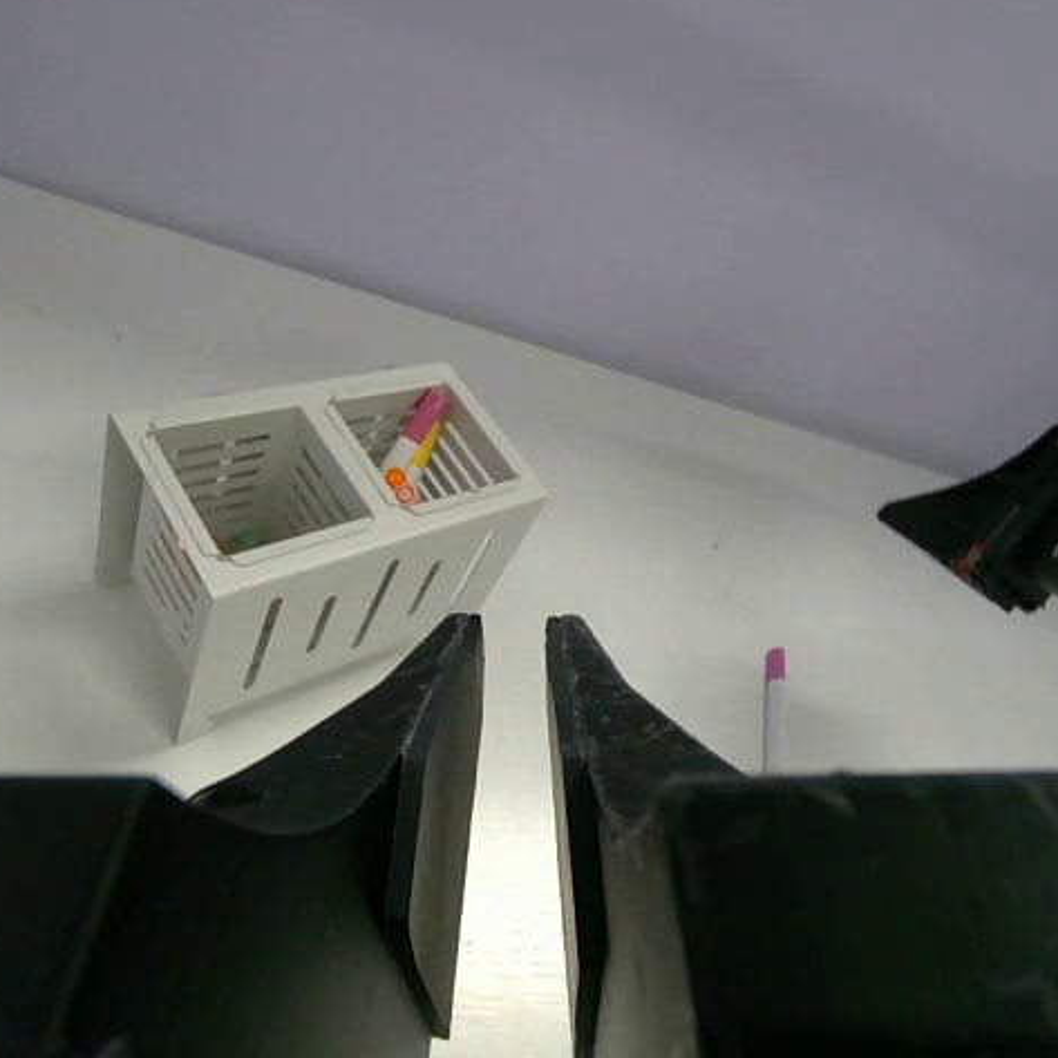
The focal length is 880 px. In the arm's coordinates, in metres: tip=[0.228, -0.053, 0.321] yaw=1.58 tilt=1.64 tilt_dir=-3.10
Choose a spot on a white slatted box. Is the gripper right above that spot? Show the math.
White slatted box: pixel (274, 555)
Spot straight below the gripper: (233, 1052)
Offset right in the image ≈ -0.039 m (as if seen from straight overhead; perspective puts the point's pixel right of the landing spot)
Offset up in the image ≈ 0.157 m
Image right, in the arm's axes = (cos(yaw), sin(yaw)) = (cos(1.58), sin(1.58)) = (-0.009, 1.000)
Image up, in the arm's axes = (-sin(yaw), cos(yaw)) = (-1.000, -0.009)
Move = offset right × image right + offset up × image up = -0.039 × (-0.009, 1.000) + 0.157 × (-1.000, -0.009) = (-0.157, -0.040) m
Target = tip + move = (0.228, -0.053) + (-0.157, -0.040) = (0.071, -0.093) m
Distance to move = √((-0.157)² + (-0.040)²) = 0.162 m
Lined up (within 0.02 m)? 0.162 ≥ 0.02, so no
